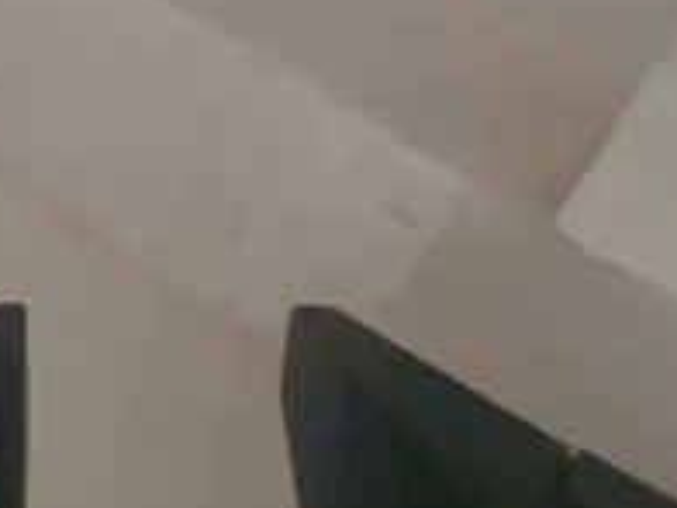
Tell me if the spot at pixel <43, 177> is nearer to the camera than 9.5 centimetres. no
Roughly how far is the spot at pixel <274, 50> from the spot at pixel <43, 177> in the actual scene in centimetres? 5.2 centimetres
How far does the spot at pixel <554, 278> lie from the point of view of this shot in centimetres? 21.5 centimetres
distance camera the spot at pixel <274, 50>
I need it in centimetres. 22.0 centimetres
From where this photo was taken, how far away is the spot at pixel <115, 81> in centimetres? 22.1 centimetres
